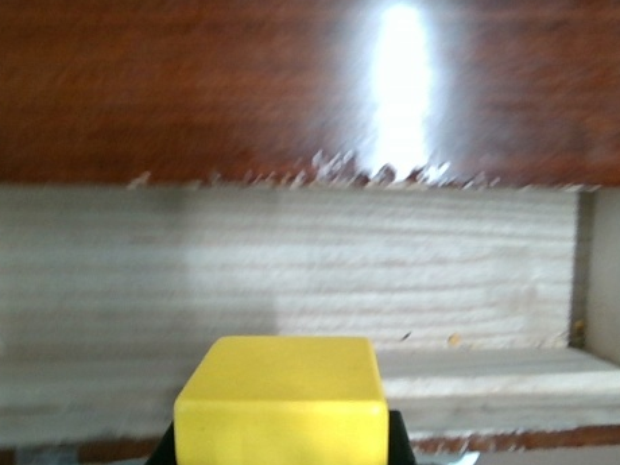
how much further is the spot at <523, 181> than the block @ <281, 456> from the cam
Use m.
0.053 m
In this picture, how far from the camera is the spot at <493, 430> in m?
0.203 m
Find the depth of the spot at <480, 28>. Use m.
0.169 m
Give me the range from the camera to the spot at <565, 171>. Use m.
0.174 m
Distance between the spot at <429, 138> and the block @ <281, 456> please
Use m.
0.106 m
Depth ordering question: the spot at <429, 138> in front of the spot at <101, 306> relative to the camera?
yes
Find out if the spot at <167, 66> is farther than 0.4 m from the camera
no
